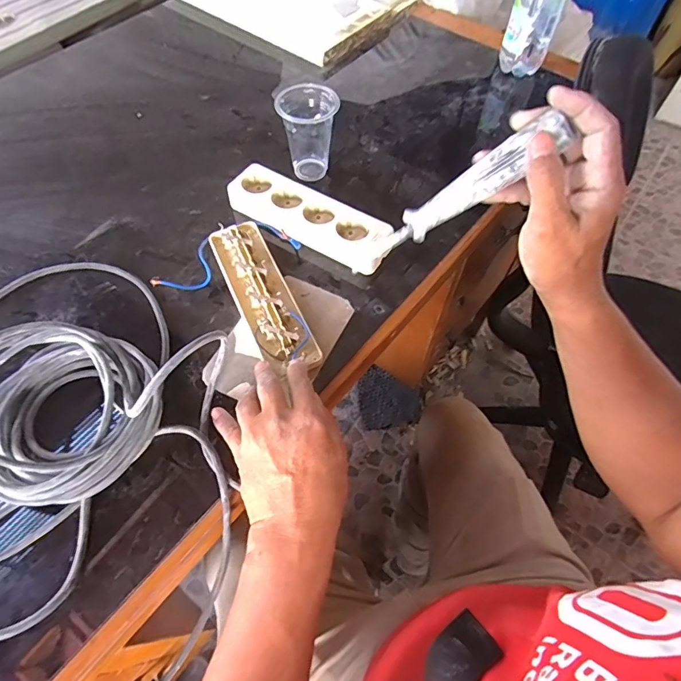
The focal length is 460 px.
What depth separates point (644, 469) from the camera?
1.242ft

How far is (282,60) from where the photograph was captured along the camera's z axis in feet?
2.447

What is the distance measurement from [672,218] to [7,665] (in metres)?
2.082

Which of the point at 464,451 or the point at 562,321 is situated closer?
the point at 562,321

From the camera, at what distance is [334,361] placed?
46.5cm

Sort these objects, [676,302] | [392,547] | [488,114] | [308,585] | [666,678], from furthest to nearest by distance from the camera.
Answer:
1. [392,547]
2. [676,302]
3. [488,114]
4. [308,585]
5. [666,678]

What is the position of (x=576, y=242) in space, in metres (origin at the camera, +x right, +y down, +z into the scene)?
(0.165, -0.068, 0.319)

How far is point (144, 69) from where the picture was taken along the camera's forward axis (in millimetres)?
719

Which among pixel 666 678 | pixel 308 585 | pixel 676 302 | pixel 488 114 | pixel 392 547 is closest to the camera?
pixel 666 678

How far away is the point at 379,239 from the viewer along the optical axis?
1.622ft

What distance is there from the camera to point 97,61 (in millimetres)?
731

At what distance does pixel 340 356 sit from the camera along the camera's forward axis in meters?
0.469

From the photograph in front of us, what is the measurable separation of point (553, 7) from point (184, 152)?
0.564 meters

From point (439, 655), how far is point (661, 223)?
6.124 ft

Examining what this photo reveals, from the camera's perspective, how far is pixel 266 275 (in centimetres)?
49.2

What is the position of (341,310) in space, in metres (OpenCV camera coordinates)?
(0.002, -0.032, 0.488)

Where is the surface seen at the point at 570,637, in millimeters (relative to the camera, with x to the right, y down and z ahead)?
(138, 178, 274)

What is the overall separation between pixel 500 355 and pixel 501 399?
0.126 meters

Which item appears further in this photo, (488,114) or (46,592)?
(488,114)

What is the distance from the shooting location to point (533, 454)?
115.2cm

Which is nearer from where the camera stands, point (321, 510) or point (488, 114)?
point (321, 510)

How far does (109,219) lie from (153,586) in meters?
0.412

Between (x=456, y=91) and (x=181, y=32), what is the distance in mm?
484
